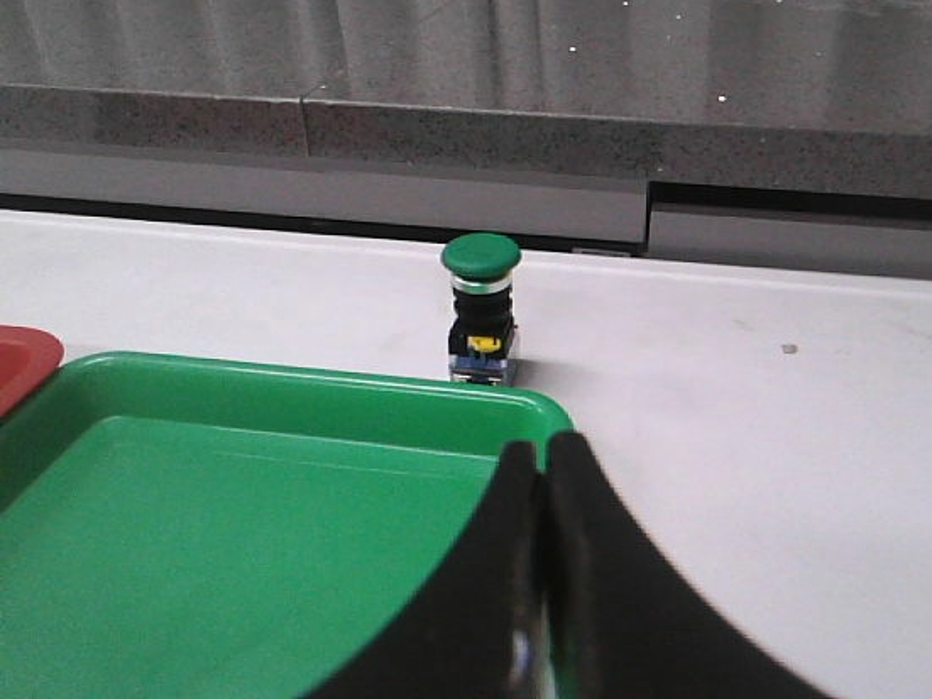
Of right or left, which half of the picture contains the part of the green tray at (220, 525)? Return JSON.
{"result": "left"}
To push the green tray at (220, 525) off the nearer of the photo's left and right edges, which side of it do I poke, right or left? Return JSON.
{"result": "right"}
